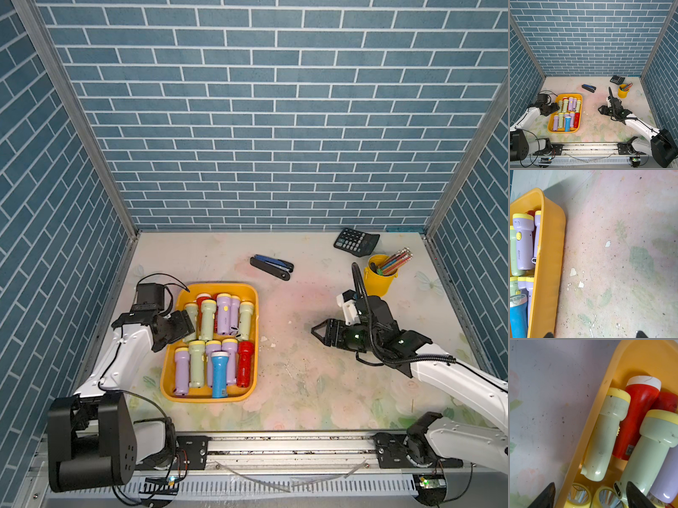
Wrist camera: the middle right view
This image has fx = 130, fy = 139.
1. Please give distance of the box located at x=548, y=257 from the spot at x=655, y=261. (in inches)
7.6 inches.
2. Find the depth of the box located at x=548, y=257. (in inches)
9.9 inches.
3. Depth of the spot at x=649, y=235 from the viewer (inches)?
7.4 inches.
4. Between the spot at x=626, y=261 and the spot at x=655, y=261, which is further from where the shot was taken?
The spot at x=626, y=261.
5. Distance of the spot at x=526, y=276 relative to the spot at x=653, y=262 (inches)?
11.9 inches.
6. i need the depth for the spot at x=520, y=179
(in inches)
21.6 inches.
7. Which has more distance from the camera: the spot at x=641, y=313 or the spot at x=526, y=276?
The spot at x=526, y=276.
